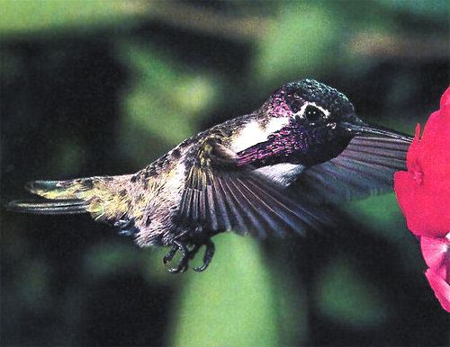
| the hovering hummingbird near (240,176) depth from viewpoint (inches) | 10 |
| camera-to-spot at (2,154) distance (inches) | 11 |
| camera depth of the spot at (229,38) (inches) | 11 |
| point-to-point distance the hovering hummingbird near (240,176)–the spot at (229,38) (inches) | 2 |
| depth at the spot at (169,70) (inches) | 11 |
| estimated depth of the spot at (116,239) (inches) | 11 |
